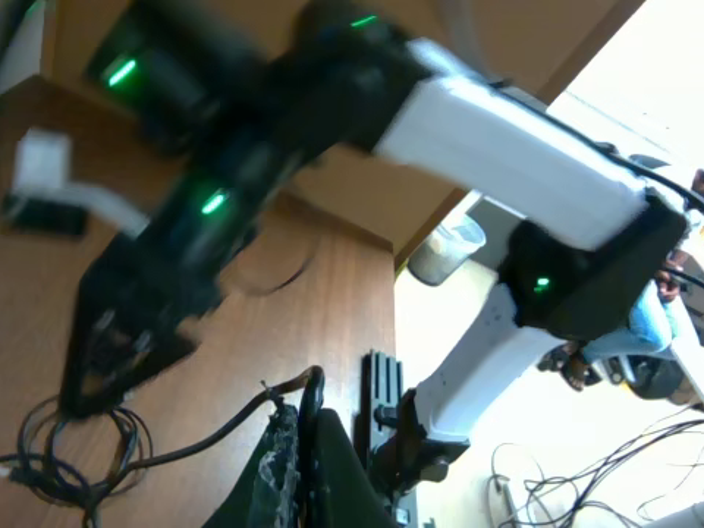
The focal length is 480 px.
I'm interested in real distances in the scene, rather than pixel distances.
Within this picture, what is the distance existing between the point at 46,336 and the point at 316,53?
0.500 m

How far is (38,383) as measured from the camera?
499 millimetres

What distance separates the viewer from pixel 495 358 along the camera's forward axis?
0.440 meters

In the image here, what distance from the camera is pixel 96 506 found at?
0.451 m

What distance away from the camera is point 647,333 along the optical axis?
7.587 feet

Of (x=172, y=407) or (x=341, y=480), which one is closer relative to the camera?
(x=341, y=480)

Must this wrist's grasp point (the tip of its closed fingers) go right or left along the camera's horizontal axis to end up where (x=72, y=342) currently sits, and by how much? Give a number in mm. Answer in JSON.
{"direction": "left", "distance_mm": 134}

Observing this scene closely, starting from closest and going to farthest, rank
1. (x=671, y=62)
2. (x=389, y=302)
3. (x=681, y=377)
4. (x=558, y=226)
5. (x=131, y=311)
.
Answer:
(x=131, y=311), (x=558, y=226), (x=389, y=302), (x=671, y=62), (x=681, y=377)

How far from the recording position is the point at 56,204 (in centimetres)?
25.1

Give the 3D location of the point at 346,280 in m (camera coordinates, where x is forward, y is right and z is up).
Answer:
(0.904, -0.012, -0.032)

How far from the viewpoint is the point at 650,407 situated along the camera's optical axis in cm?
293.3

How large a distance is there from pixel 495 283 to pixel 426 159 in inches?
7.73

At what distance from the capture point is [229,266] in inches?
30.61

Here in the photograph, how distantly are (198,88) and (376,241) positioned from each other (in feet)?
2.699

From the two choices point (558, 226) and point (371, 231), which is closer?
point (558, 226)

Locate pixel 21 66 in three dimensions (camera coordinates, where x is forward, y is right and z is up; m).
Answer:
(0.808, -0.598, 0.357)

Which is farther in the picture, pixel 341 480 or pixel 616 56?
pixel 616 56

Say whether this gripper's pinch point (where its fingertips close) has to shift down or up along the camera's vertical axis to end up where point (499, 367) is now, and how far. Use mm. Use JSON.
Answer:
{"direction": "down", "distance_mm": 61}

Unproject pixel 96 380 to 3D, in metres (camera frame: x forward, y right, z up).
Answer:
(0.238, -0.134, -0.061)

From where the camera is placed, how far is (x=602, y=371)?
290.2cm

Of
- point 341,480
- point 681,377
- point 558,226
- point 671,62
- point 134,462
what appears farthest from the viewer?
point 681,377

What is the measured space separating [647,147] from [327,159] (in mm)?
2353

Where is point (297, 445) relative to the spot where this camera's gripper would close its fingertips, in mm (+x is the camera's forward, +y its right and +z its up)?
(-19, 0, 5)

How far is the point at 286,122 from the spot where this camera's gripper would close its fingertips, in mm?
187

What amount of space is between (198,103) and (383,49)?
0.325 ft

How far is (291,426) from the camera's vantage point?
8.3 cm

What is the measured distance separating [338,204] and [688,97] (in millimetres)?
2322
